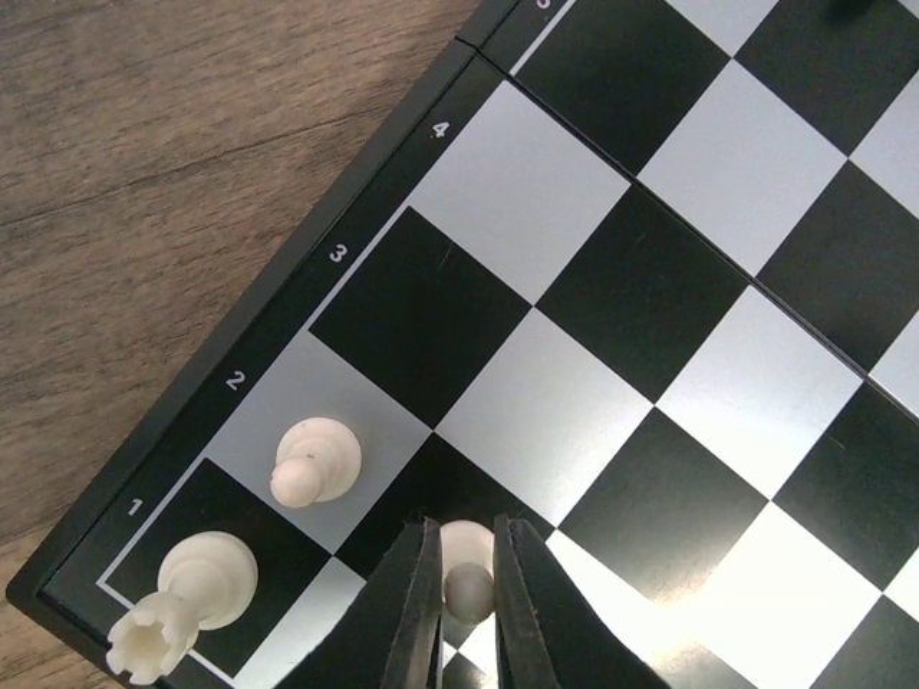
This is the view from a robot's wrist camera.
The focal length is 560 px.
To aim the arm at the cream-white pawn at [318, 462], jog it 0.025 m left and 0.015 m up.
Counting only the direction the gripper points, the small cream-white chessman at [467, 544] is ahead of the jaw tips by 0.012 m.
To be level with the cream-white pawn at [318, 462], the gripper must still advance 0.005 m.
